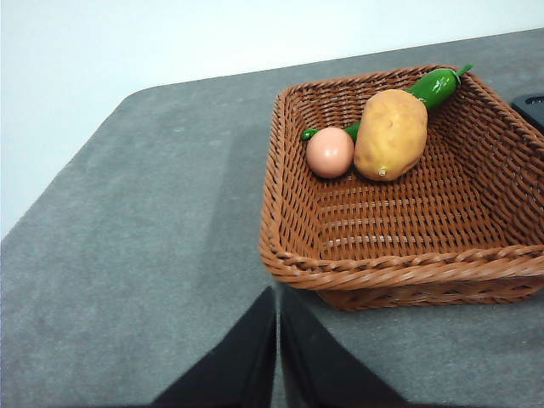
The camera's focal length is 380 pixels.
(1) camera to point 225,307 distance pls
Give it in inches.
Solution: It's about 10.6 inches away.
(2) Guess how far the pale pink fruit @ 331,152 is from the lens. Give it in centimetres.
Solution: Somewhere near 33.5 centimetres.
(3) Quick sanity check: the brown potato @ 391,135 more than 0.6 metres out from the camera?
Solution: No.
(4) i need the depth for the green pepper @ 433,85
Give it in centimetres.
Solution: Estimated at 37.3 centimetres.
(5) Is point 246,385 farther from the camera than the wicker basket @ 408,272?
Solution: No.
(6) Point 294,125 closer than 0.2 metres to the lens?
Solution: No.
